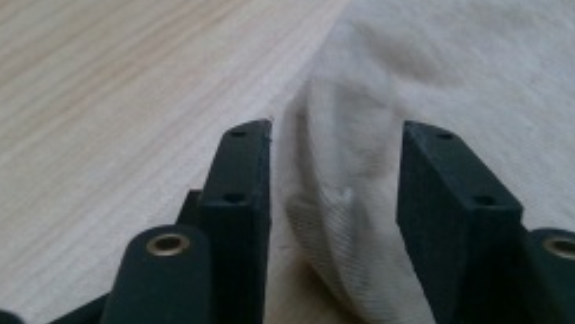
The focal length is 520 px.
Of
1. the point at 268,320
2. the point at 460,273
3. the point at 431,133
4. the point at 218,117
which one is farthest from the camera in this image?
the point at 218,117

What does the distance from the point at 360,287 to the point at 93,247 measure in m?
0.071

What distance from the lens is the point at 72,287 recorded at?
0.419 ft

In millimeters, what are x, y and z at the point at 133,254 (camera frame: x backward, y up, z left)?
(-66, -12, 20)

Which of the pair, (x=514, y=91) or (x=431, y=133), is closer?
(x=431, y=133)

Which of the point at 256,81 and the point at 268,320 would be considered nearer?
the point at 268,320

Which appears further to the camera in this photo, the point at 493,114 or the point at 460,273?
the point at 493,114

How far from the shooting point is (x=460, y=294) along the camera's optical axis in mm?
74

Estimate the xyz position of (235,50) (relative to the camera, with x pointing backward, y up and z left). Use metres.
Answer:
(-0.157, 0.034, 0.016)

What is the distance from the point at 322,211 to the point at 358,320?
3.0 cm

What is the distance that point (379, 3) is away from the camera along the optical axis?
0.153 m

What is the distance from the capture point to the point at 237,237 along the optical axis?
0.242 feet

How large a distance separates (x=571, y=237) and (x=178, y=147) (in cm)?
10.2

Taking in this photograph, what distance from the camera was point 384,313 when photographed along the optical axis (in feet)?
0.354

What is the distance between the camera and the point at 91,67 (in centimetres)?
15.6

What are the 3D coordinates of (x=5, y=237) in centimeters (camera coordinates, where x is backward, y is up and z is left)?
(-13.3, -2.0, 7.3)

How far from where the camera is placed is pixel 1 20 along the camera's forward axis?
6.48 inches

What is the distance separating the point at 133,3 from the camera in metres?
0.166

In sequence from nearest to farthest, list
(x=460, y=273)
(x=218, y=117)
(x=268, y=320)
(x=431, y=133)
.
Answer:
(x=460, y=273)
(x=431, y=133)
(x=268, y=320)
(x=218, y=117)

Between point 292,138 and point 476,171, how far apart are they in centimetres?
5.3

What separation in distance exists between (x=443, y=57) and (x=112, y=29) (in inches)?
4.02

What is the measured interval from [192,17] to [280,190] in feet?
0.248

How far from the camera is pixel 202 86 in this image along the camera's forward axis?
0.499ft
